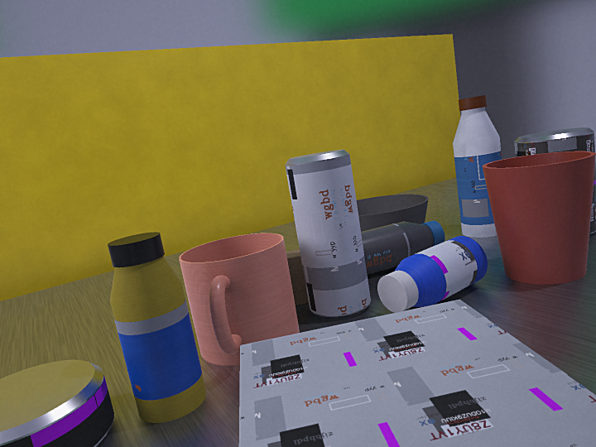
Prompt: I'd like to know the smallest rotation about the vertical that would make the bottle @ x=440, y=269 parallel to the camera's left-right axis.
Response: approximately 36°

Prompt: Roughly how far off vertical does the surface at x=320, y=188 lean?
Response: approximately 0°

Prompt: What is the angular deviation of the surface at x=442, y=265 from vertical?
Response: approximately 37°

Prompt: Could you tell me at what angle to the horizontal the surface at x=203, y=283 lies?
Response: approximately 90°

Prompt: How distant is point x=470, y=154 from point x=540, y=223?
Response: approximately 0.18 m

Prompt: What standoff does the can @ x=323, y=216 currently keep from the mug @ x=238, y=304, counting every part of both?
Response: approximately 0.02 m

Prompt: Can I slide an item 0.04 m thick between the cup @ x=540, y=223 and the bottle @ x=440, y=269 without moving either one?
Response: nope

